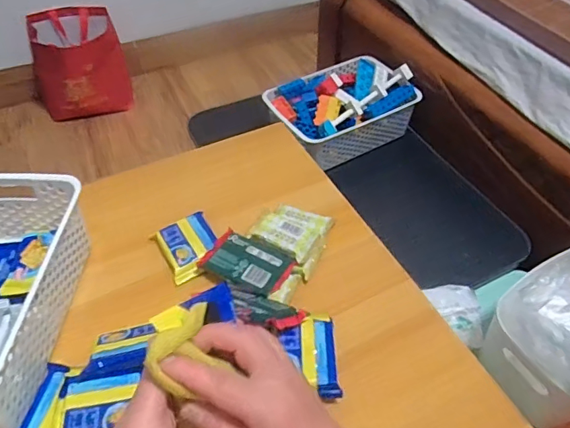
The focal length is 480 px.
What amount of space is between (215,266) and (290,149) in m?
0.266

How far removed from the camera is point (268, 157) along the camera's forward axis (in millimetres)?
802

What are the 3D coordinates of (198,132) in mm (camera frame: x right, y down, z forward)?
(-211, -201, 1170)

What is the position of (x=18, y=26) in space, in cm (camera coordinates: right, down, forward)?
(-92.5, -65.1, 164.9)

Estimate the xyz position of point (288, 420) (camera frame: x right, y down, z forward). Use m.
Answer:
(0.002, 0.138, 0.329)

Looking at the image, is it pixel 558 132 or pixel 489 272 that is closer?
pixel 558 132

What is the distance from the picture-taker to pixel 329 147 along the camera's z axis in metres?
0.992

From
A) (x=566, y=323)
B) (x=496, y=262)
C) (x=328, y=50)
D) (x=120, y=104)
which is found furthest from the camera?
(x=120, y=104)

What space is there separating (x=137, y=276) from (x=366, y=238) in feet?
1.056

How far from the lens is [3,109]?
68.95 inches

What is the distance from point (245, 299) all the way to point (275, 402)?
0.826ft

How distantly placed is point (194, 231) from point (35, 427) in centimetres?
28.8

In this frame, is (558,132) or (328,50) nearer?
(558,132)

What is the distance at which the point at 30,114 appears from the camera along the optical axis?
5.803 feet

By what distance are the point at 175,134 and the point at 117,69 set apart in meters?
0.297

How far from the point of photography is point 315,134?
999 mm

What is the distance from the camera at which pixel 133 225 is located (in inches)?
30.23

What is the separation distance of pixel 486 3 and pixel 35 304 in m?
0.982

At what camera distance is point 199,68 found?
198.1 cm

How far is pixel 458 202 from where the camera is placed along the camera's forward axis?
0.999 m

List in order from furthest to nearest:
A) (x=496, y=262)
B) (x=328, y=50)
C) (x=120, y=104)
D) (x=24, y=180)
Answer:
(x=120, y=104) → (x=328, y=50) → (x=496, y=262) → (x=24, y=180)

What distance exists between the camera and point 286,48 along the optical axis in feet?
6.510

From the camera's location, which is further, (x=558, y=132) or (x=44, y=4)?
(x=44, y=4)
